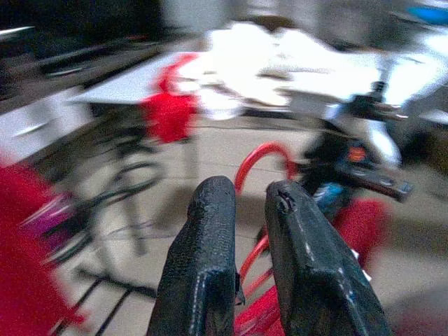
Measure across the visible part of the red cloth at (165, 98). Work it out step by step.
Real span ≈ 11.9 cm
Opposite edges: (147, 98), (195, 98)
Apparent span = 195 − 147 = 48 px
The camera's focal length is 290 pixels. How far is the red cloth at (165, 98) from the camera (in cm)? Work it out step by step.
Distance from the camera = focal length × real span / apparent span = 290 × 11.9 / 48 = 71.9 cm
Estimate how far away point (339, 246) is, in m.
0.065
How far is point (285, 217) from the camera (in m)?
0.072
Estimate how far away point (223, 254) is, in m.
0.061
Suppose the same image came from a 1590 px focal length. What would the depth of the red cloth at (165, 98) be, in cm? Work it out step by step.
Distance from the camera = focal length × real span / apparent span = 1590 × 11.9 / 48 = 394.2 cm
